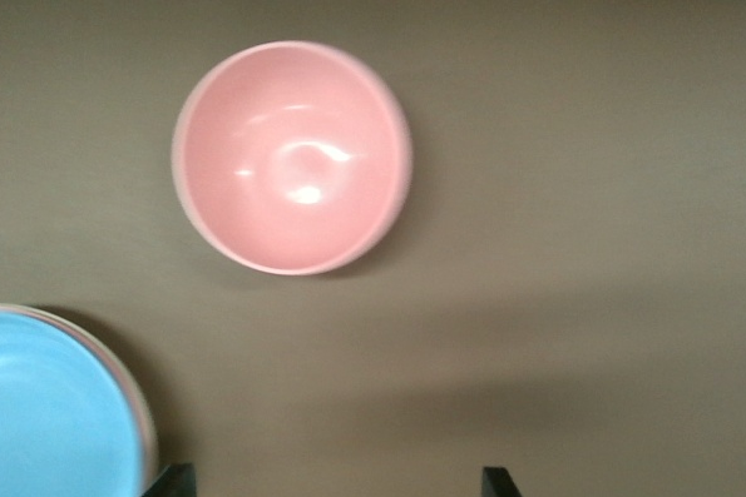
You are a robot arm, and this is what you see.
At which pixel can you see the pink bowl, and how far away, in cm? x=294, y=155, 32.8 cm
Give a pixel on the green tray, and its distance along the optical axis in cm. not in view
